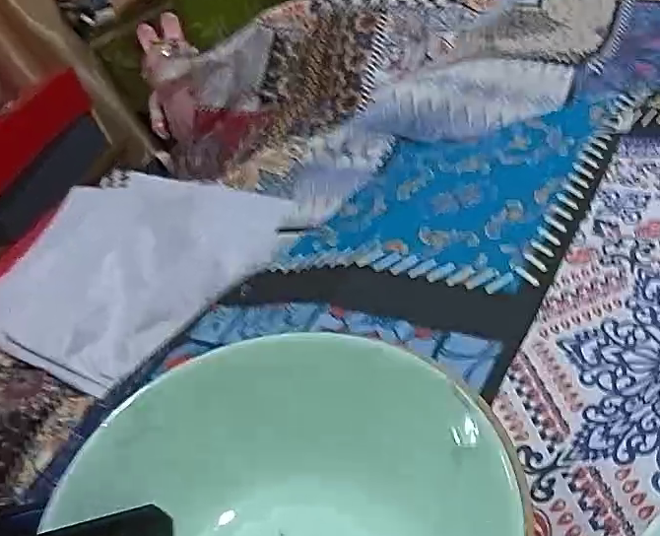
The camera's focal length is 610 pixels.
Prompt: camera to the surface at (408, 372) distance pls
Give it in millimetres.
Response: 161 millimetres

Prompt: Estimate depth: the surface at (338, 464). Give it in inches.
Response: 6.9 inches

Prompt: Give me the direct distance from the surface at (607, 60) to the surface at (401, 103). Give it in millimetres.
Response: 198 millimetres

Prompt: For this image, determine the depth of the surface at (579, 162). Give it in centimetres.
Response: 31.6 centimetres

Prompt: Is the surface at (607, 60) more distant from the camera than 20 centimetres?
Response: yes

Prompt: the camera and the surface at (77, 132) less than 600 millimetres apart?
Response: no

